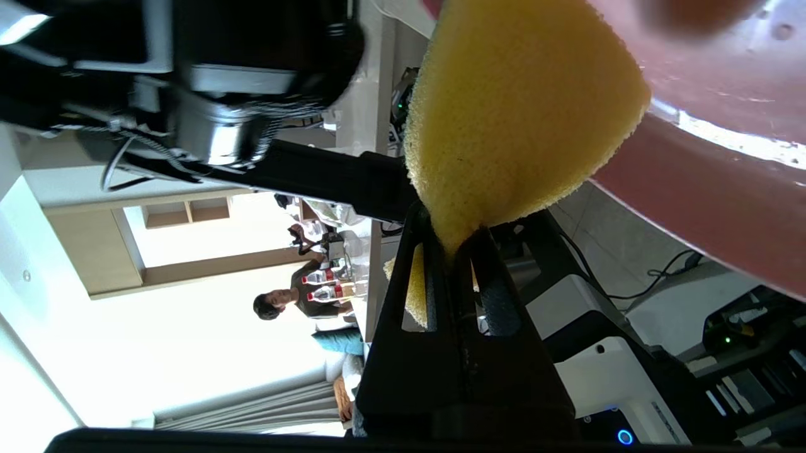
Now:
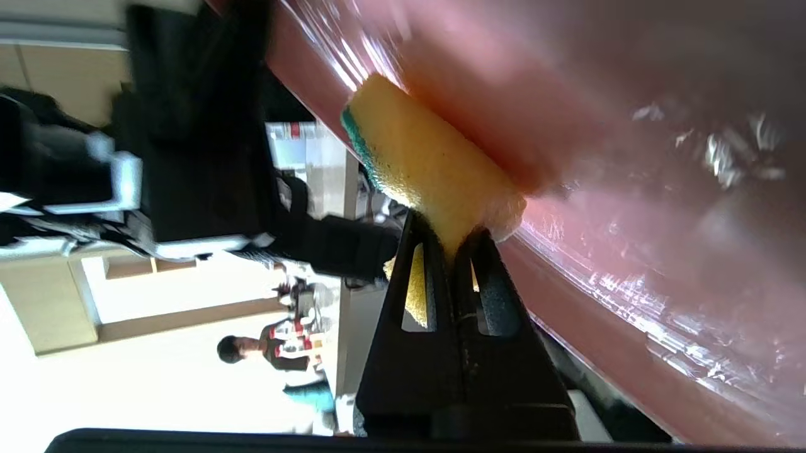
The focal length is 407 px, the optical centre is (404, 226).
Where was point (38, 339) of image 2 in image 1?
[89, 281]
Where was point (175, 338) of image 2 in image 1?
[212, 283]
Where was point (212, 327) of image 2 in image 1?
[246, 274]
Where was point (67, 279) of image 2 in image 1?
[111, 226]
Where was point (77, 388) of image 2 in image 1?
[127, 326]
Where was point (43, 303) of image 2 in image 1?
[91, 248]
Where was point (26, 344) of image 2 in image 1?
[79, 285]
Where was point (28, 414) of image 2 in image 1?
[87, 347]
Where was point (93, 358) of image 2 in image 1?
[139, 300]
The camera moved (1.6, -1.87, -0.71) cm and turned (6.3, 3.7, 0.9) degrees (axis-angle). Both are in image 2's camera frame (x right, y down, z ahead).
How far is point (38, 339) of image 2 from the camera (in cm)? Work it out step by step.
Same point in image 1: (89, 281)
Lens distortion: small
With the camera's turn undone = (89, 281) rotated by (-6.3, -3.7, -0.9) degrees = (38, 337)
Shift in y = 337 − 339 = -2 px, too small to triangulate
Depth by eye ≈ 301.6 cm
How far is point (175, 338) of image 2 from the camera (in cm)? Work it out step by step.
Same point in image 1: (212, 283)
Lens distortion: small
With the camera's turn undone = (212, 283) rotated by (-6.3, -3.7, -0.9) degrees = (175, 336)
Shift in y = 336 − 338 = -2 px, too small to triangulate
Depth by eye ≈ 339.9 cm
